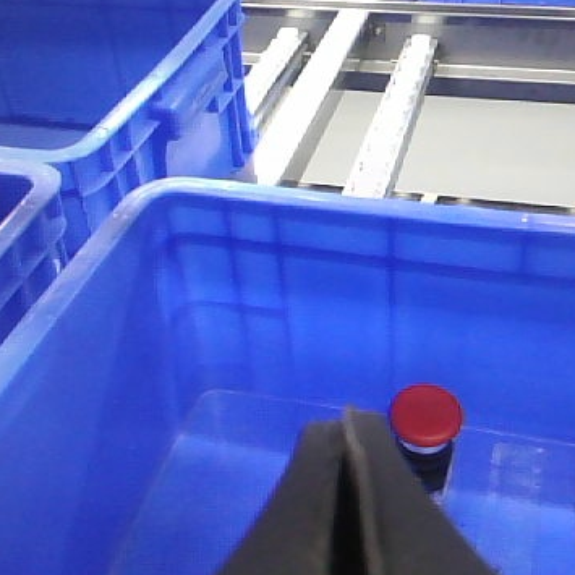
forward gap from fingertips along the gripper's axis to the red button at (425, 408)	27.1 centimetres
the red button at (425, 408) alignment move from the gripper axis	Right by 4.6 centimetres, then down by 15.2 centimetres
